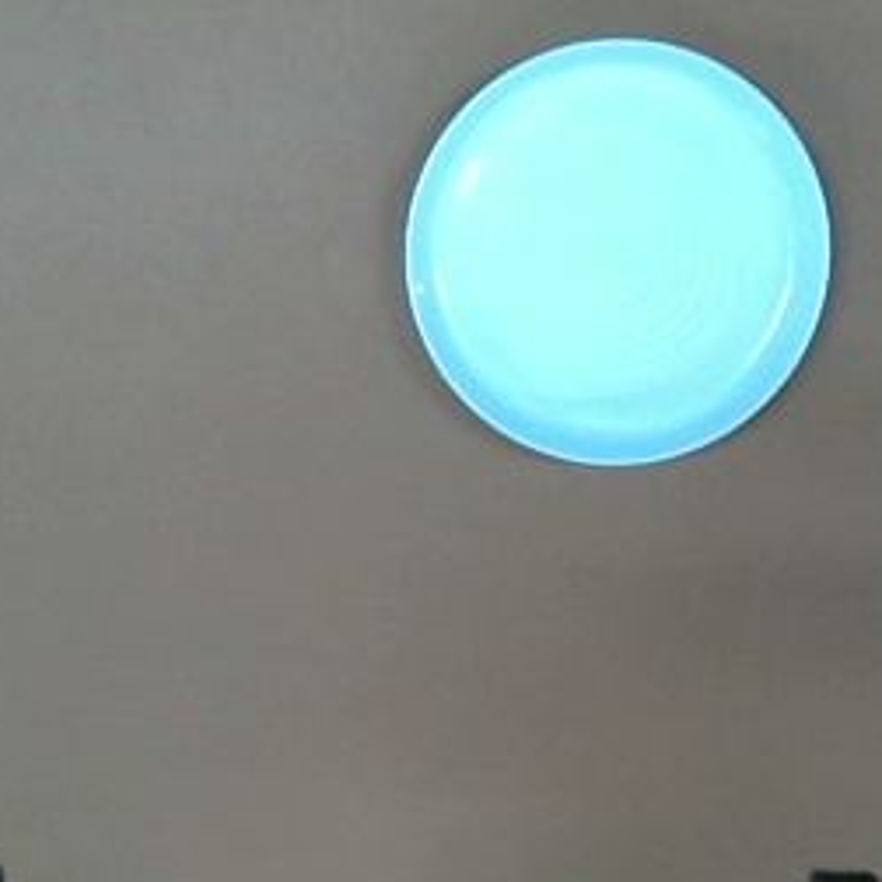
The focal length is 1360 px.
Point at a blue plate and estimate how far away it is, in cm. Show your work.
Position in the image: (621, 253)
Opposite edges: (407, 253), (831, 253)
Size in the image = 831 − 407 = 424 px
True size ≈ 18.7 cm
Depth = focal length × true size ÷ size in the image = 1360 × 18.7 ÷ 424 = 60.0 cm
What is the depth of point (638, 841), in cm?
65.6
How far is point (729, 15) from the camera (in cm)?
59.6
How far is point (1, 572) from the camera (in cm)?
64.9
